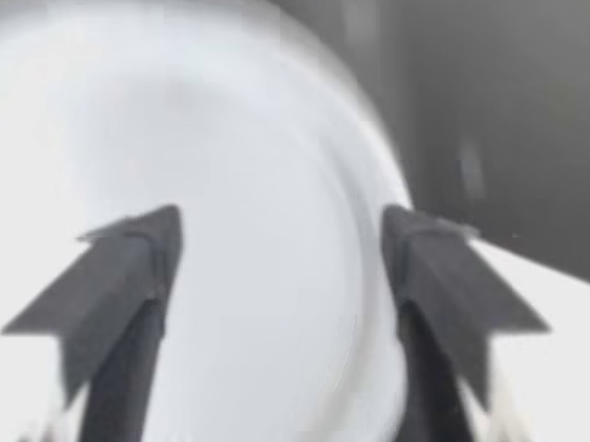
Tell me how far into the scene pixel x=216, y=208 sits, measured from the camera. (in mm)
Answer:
348 millimeters.
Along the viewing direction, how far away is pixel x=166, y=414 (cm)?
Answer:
Depth: 31.4 centimeters.
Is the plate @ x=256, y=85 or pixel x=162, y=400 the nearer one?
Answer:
Pixel x=162, y=400 is closer to the camera.
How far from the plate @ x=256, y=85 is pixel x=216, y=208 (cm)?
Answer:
Looks like 6.6 centimeters.
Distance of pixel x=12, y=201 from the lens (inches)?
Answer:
It's about 13.4 inches away.
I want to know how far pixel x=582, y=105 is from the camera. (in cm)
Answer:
Estimated at 39.0 centimeters.
